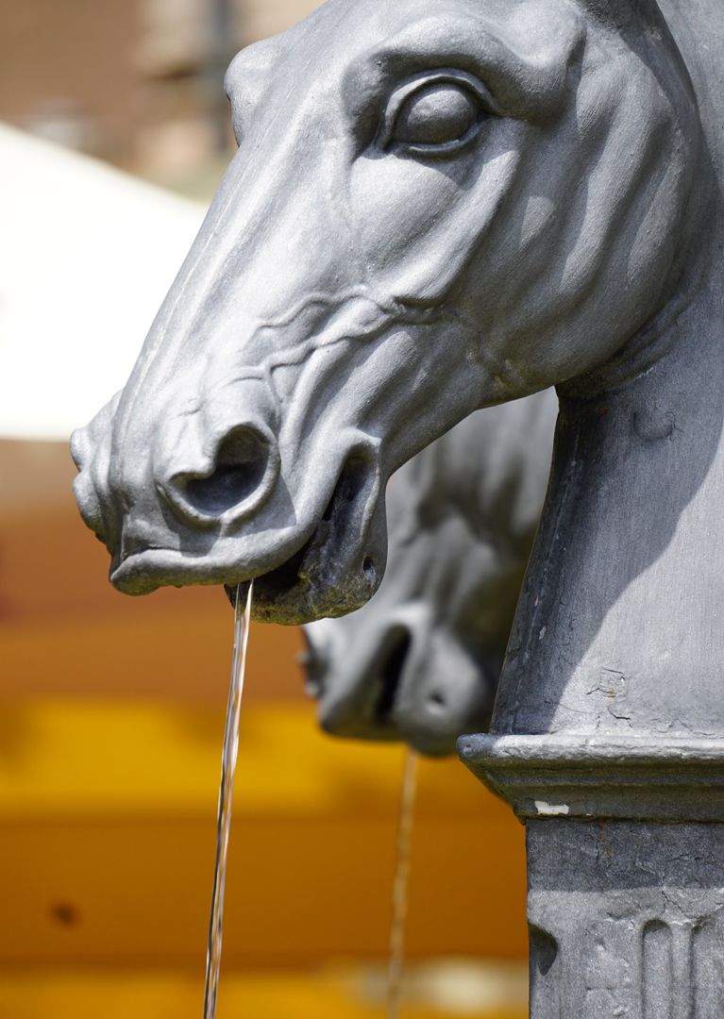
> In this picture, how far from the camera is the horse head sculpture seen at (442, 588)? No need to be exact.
about 1.3 metres
